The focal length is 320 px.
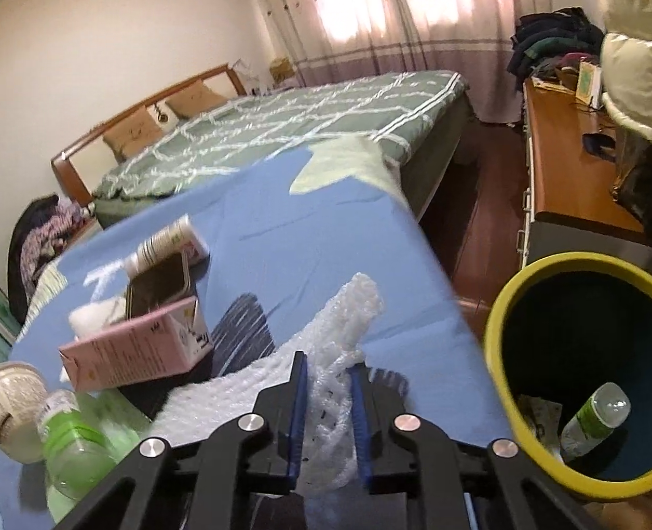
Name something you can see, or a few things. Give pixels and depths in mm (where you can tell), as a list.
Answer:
- blue table (288,224): 315 mm
- wooden desk (569,162): 623 mm
- white foam net (340,318)
- yellow-rimmed bin (589,258): 239 mm
- green bottle (597,414)

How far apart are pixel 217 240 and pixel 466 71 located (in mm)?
2855

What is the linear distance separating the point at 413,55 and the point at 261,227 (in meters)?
2.954

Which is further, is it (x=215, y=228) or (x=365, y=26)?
(x=365, y=26)

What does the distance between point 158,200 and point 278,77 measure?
271.6 centimetres

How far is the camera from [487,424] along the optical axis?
0.438ft

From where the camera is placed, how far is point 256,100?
2505 millimetres

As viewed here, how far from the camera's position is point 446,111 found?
1.368 meters

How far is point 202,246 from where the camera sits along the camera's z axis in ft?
0.981

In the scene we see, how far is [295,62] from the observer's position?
3.026 meters

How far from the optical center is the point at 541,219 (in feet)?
1.691

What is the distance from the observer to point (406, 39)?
91.92 inches

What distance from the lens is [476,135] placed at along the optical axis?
7.881 feet

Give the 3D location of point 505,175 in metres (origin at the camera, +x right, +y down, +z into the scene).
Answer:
(1.206, -0.620, 1.856)

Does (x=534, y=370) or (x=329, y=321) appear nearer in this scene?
(x=329, y=321)

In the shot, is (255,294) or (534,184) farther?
(534,184)

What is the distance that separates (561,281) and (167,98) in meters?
2.967

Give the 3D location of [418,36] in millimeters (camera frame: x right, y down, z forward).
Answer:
(824, -2086, 2260)
